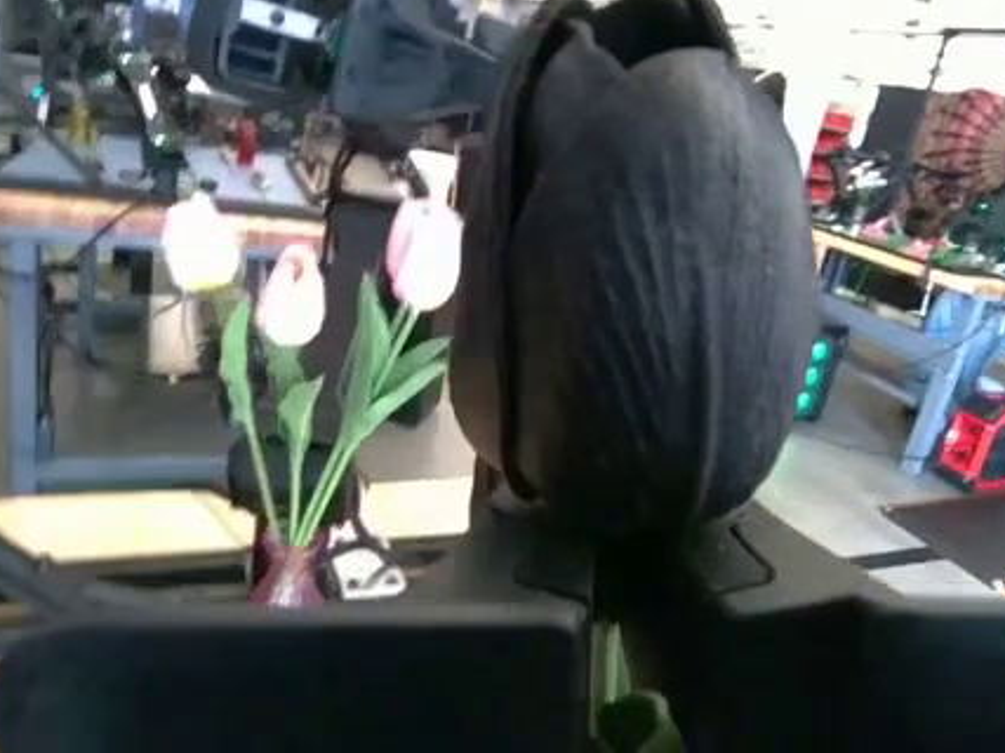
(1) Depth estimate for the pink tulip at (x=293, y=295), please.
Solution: The pink tulip at (x=293, y=295) sits about 0.338 m away.
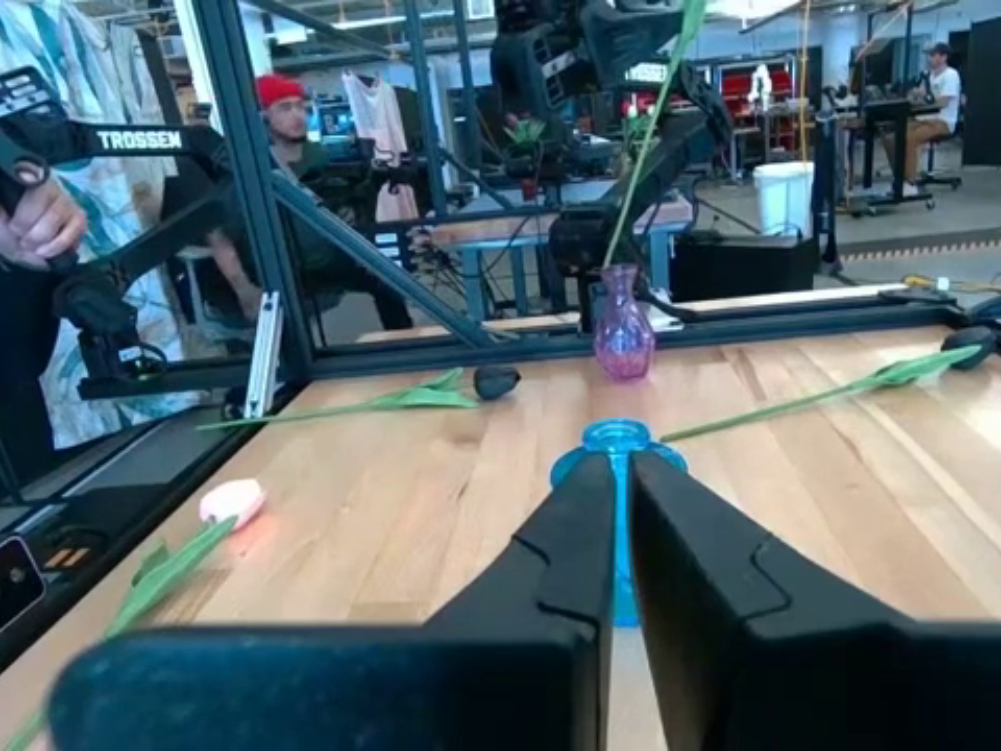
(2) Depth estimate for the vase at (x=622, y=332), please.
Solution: The vase at (x=622, y=332) sits about 0.664 m away.
